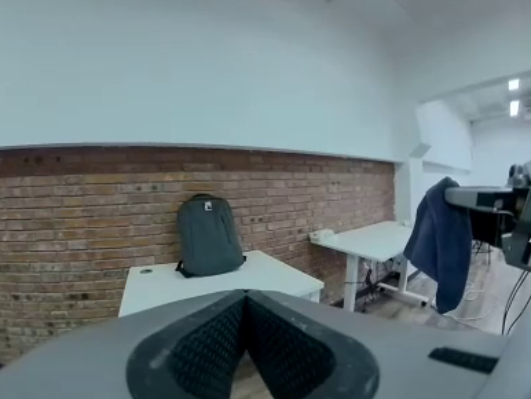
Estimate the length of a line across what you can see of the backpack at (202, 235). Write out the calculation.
Real size ≈ 28.0 cm
Endpoints: (180, 235), (237, 235)
Size in the image = 237 - 180 = 57 px
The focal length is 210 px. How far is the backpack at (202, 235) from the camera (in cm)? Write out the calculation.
Depth = focal length · real size / size in the image = 210 · 28.0 / 57 = 103.2 cm
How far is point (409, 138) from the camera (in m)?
1.993
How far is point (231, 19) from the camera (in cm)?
112.2
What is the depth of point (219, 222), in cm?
105.2
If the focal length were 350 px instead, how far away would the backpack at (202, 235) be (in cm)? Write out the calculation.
Depth = focal length · real size / size in the image = 350 · 28.0 / 57 = 171.9 cm
